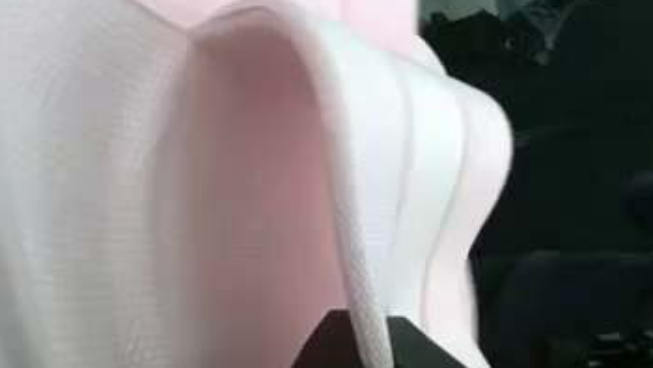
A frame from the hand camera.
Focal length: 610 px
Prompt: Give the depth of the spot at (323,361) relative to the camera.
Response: 8.3 cm

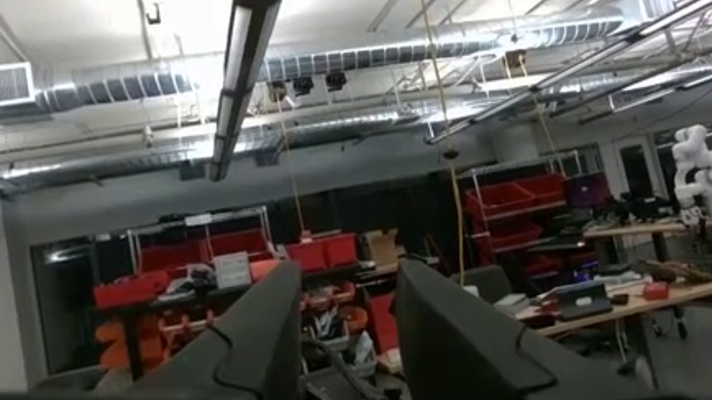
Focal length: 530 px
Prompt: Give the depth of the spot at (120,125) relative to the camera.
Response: 464.0 cm

